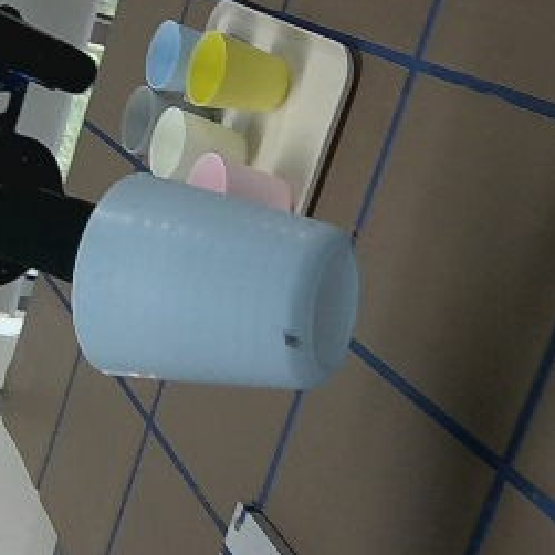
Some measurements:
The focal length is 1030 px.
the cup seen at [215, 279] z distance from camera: 0.357 meters
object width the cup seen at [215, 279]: 0.070 meters
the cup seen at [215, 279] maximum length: 0.103 meters
